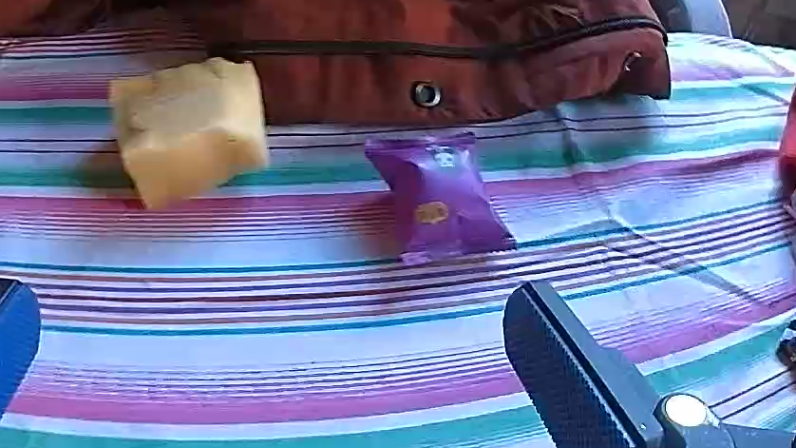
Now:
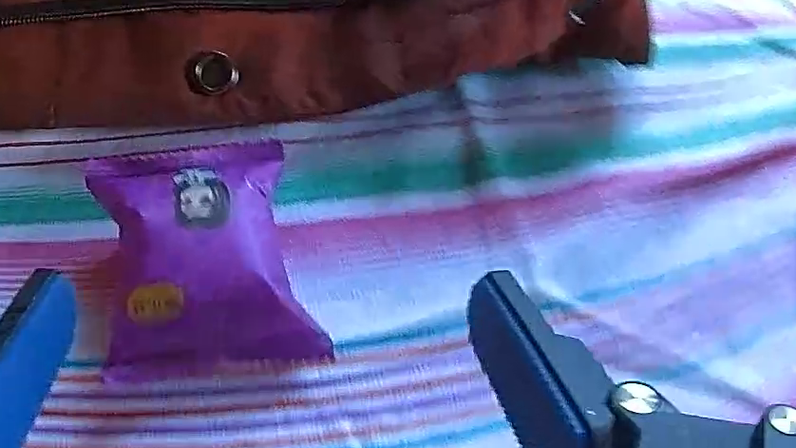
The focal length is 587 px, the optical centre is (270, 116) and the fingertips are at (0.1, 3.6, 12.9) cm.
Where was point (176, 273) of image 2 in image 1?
[443, 197]
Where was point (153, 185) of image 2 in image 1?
[415, 153]
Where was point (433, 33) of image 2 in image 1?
[548, 76]
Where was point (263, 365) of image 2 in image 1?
[477, 256]
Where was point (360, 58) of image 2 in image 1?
[509, 89]
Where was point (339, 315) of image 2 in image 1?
[514, 230]
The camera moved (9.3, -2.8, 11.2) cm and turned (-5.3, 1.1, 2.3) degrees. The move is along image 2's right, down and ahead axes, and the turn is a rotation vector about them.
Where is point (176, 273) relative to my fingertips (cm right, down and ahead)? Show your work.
In image 1: (443, 197)
Lens distortion: small
With the camera's turn undone = (443, 197) rotated by (5.3, -1.1, -2.3) degrees = (431, 135)
Parallax in x = 431 - 176 = 255 px
Pixels from centre = 431 - 270 = 161 px
Depth = (focal length × move right - pixels from centre × move ahead) / parallax = (587 × 9.3 - 161 × 11.2) / 255 = (5459.1 - 1803.2) / 255 = 3655.9 / 255 = 14.3 cm
Right of the camera ≈ -2.4 cm
Down from the camera ≈ 4.0 cm
From the fingertips = (right, down, depth) - fingertips = (-2.4, 4.0, 14.3) - (0.1, 3.6, 12.9) = (-2.5, 0.4, 1.4) cm
If I closed now, would that point be between the fingertips? maybe
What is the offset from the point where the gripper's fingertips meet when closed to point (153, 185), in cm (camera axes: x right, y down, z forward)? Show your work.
In image 1: (415, 153)
Lens distortion: small
With the camera's turn undone = (415, 153) rotated by (5.3, -1.1, -2.3) degrees = (403, 93)
Parallax in x = 403 - 153 = 250 px
Pixels from centre = 403 - 270 = 133 px
Depth = (focal length × move right - pixels from centre × move ahead) / parallax = (587 × 9.3 - 133 × 11.2) / 250 = (5459.1 - 1489.6) / 250 = 3969.5 / 250 = 15.9 cm
Right of the camera = (x - centre x) × depth / focal length = (153 - 270) × 15.9 / 587 = -3.2 cm
Down from the camera = (y - centre y) × depth / focal length = (185 - 116) × 15.9 / 587 = 1.9 cm
From the fingertips = (right, down, depth) - fingertips = (-3.2, 1.9, 15.9) - (0.1, 3.6, 12.9) = (-3.3, -1.7, 3.0) cm
If I closed now, would that point be between the fingertips? no
